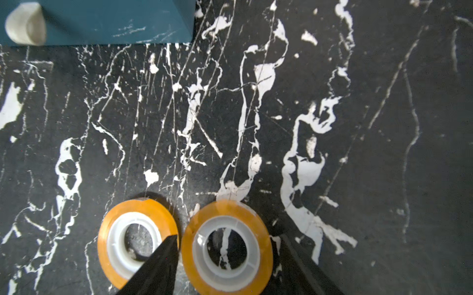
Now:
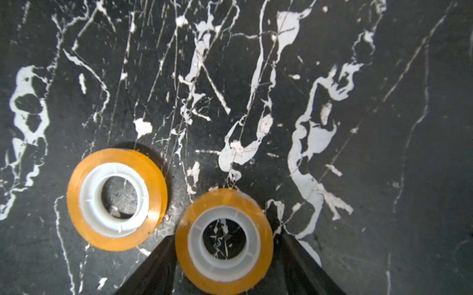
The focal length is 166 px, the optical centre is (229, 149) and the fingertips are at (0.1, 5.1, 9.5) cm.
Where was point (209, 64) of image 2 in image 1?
[201, 117]
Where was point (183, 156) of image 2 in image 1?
[186, 200]
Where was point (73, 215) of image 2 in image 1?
[102, 259]
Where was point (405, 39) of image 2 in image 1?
[380, 68]
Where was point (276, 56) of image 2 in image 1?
[257, 102]
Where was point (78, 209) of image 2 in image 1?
[106, 253]
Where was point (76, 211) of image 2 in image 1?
[104, 255]
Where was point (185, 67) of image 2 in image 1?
[182, 122]
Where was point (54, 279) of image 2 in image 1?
out of view
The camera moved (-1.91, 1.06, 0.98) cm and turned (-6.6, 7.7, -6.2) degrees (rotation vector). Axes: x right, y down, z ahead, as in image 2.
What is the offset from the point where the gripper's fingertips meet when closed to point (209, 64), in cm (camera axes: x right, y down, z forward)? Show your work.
In image 1: (201, 117)
Lens distortion: small
With the camera's turn undone = (201, 117) rotated by (6.6, -7.7, 6.2) degrees = (181, 91)
Disparity in x = 181 − 209 = -28 px
Pixels from centre = 181 − 229 = -48 px
Depth = (focal length × move right − pixels from centre × move ahead) ÷ disparity = (166 × (-1.91) − (-48) × 0.98) ÷ (-28) = (-317.06 − (-47.04)) ÷ (-28) = -270.02 ÷ (-28) = 9.6 cm
Right of the camera ≈ -1.2 cm
Down from the camera ≈ -4.6 cm
From the fingertips = (right, down, depth) − fingertips = (-1.2, -4.6, 9.6) − (0.1, 5.1, 9.5) = (-1.3, -9.7, 0.1) cm
Would closing now pinch that exact spot? no
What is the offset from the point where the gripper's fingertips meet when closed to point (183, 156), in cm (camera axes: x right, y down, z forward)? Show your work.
In image 1: (186, 200)
Lens distortion: small
With the camera's turn undone = (186, 200) rotated by (6.6, -7.7, 6.2) degrees = (158, 175)
Disparity in x = 158 − 183 = -25 px
Pixels from centre = 158 − 229 = -71 px
Depth = (focal length × move right − pixels from centre × move ahead) ÷ disparity = (166 × (-1.91) − (-71) × 0.98) ÷ (-25) = (-317.06 − (-69.58)) ÷ (-25) = -247.48 ÷ (-25) = 9.9 cm
Right of the camera = (x − centre x) × depth ÷ focal length = (183 − 229) × 9.9 ÷ 166 = -2.7 cm
Down from the camera = (y − centre y) × depth ÷ focal length = (156 − 149) × 9.9 ÷ 166 = 0.4 cm
From the fingertips = (right, down, depth) − fingertips = (-2.7, 0.4, 9.9) − (0.1, 5.1, 9.5) = (-2.8, -4.7, 0.4) cm
Would closing now pinch that exact spot? no
